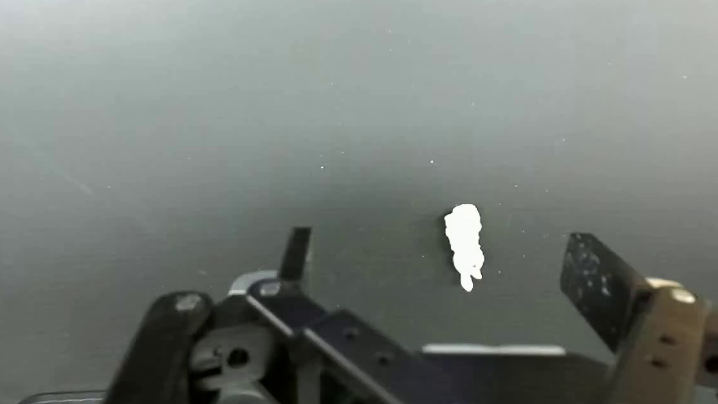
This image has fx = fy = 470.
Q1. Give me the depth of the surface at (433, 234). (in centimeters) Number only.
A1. 54.5

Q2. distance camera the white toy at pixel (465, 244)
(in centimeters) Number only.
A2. 52.2

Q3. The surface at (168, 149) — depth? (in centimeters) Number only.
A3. 50.3

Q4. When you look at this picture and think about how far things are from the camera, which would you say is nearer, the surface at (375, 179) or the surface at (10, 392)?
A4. surface at (375, 179)

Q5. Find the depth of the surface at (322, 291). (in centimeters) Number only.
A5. 56.7

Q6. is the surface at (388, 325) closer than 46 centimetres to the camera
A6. nope

